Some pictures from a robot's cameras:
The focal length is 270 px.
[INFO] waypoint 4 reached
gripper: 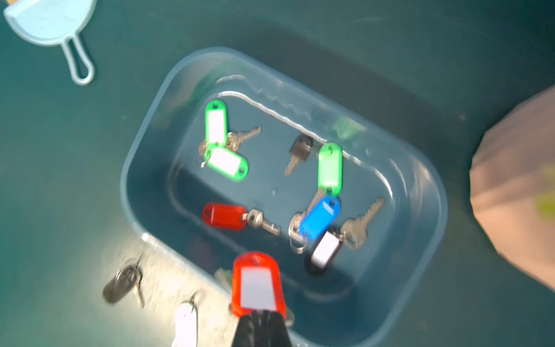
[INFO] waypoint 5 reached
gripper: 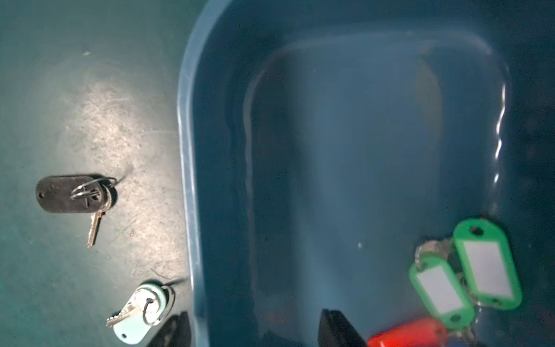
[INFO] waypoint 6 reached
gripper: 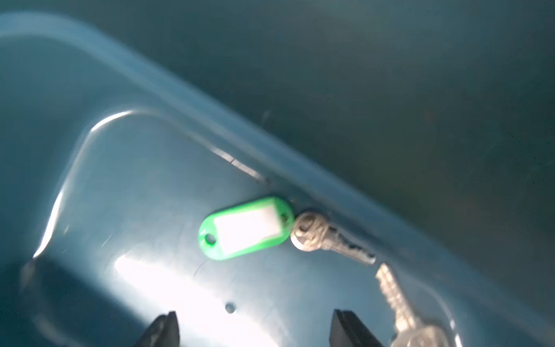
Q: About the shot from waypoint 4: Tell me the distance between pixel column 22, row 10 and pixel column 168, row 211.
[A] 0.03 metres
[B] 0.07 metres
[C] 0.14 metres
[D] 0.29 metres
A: [D]
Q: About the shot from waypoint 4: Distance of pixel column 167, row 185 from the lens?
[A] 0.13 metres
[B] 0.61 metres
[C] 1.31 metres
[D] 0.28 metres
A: [D]
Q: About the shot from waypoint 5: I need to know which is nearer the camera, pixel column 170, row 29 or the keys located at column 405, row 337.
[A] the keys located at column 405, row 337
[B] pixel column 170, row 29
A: [B]
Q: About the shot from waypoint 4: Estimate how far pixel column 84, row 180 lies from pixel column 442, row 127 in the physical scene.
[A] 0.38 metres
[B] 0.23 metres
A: [A]
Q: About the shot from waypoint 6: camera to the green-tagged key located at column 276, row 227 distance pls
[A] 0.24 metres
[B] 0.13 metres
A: [B]
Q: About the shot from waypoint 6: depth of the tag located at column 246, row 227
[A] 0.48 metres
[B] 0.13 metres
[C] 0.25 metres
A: [B]
